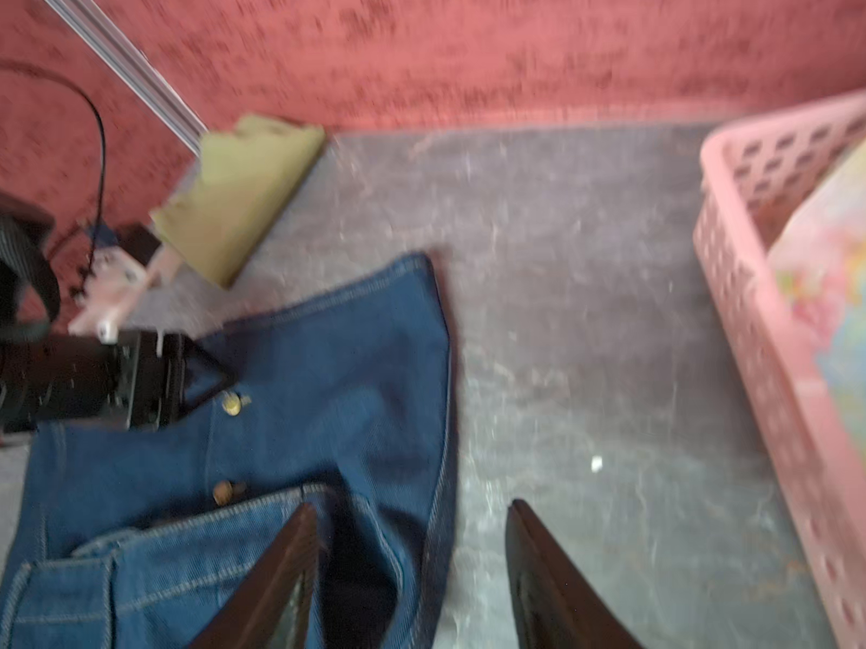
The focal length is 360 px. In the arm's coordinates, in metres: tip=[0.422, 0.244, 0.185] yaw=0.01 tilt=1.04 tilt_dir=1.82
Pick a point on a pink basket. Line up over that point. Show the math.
Pink basket: pixel (767, 158)
Going straight down, the gripper lands at: (507, 540)
Offset right in the image ≈ 0.181 m
Offset up in the image ≈ 0.176 m
Image right, in the arm's axes = (cos(yaw), sin(yaw)) = (cos(0.01), sin(0.01)) = (1.000, 0.010)
Image up, in the arm's axes = (-sin(yaw), cos(yaw)) = (-0.010, 1.000)
Move = offset right * image right + offset up * image up = 0.181 * (1.000, 0.010) + 0.176 * (-0.010, 1.000) = (0.179, 0.178) m
Goal = tip + move = (0.422, 0.244) + (0.179, 0.178) = (0.601, 0.422) m
Length of the move = sqrt(0.179^2 + 0.178^2) = 0.252 m
Lined up already (within 0.02 m)? 0.252 >= 0.02, so no
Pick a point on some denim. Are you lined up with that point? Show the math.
Denim: pixel (128, 557)
Going straight down, the gripper lands at: (507, 540)
Offset right in the image ≈ -0.297 m
Offset up in the image ≈ -0.012 m
Image right, in the arm's axes = (cos(yaw), sin(yaw)) = (cos(0.01), sin(0.01)) = (1.000, 0.010)
Image up, in the arm's axes = (-sin(yaw), cos(yaw)) = (-0.010, 1.000)
Move = offset right * image right + offset up * image up = -0.297 * (1.000, 0.010) + (-0.012) * (-0.010, 1.000) = (-0.297, -0.015) m
Goal = tip + move = (0.422, 0.244) + (-0.297, -0.015) = (0.125, 0.229) m
Length of the move = sqrt((-0.297)^2 + (-0.015)^2) = 0.297 m
Lined up (within 0.02 m)? 0.297 >= 0.02, so no
